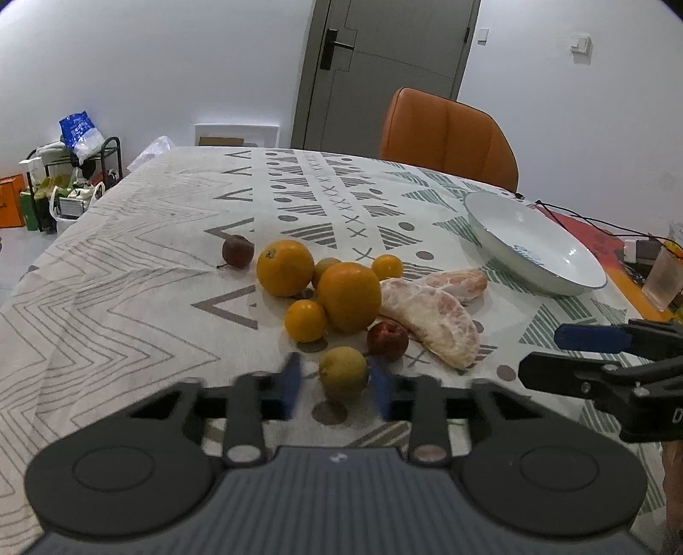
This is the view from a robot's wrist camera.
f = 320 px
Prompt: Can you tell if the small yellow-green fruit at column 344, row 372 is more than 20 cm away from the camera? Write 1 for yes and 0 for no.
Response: 0

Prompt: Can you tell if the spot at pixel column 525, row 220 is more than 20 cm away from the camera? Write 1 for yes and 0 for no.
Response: 1

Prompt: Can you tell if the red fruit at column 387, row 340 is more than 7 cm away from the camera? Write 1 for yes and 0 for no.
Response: 1

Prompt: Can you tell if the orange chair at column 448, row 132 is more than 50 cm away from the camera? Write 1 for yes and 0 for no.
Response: 1

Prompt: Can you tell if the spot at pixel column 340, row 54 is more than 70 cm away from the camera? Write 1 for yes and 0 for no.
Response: 1

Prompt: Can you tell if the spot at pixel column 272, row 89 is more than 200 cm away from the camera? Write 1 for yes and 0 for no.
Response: 0

